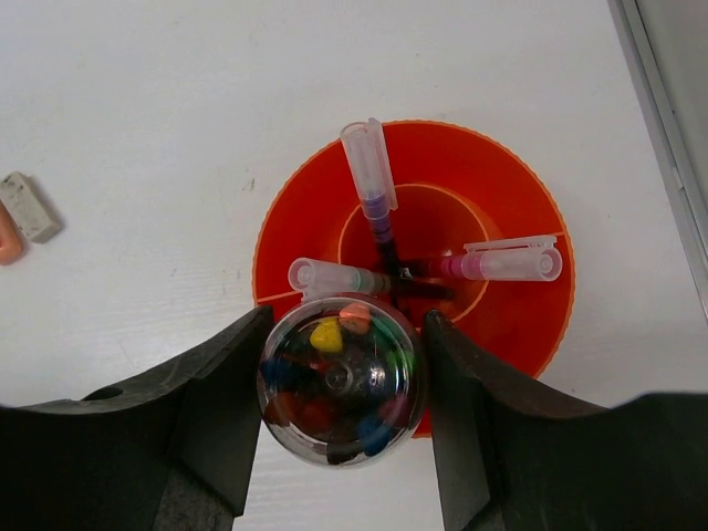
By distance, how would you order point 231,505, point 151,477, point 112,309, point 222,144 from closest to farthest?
point 151,477 → point 231,505 → point 112,309 → point 222,144

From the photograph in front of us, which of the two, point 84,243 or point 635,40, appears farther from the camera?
point 635,40

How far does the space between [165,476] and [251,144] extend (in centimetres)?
28.4

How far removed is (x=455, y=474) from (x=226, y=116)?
30.7cm

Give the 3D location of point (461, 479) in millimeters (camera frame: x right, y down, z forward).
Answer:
(20, 45, 89)

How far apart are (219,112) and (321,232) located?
0.522 ft

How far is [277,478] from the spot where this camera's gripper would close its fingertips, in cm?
17.4

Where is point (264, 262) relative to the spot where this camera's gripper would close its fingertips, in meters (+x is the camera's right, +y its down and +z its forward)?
(-0.041, -0.019, 0.057)

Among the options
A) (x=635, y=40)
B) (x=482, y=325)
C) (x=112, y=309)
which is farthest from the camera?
(x=635, y=40)

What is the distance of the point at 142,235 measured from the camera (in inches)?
12.16

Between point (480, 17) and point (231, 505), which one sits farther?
point (480, 17)

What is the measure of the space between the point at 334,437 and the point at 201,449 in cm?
3.6

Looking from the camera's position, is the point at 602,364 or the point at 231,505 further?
the point at 602,364

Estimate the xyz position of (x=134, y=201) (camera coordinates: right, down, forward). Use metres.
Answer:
(-0.167, -0.044, 0.315)

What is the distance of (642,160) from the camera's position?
306 mm

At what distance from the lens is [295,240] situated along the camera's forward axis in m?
0.225

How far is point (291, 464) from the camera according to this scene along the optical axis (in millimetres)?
271

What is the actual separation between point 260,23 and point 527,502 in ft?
1.236

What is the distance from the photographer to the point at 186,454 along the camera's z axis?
77 millimetres

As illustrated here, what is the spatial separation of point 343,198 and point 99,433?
0.194 m

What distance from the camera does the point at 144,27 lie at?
34.8cm

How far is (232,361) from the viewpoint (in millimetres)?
104

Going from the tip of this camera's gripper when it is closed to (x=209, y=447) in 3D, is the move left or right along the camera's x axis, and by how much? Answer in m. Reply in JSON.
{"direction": "left", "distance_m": 0.026}

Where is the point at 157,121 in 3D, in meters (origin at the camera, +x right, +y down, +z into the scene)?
(-0.157, -0.108, 0.329)

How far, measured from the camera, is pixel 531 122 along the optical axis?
0.316m

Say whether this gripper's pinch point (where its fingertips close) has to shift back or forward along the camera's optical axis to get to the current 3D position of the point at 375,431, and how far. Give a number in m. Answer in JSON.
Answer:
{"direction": "back", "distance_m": 0.038}

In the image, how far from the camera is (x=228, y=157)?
1.049 feet
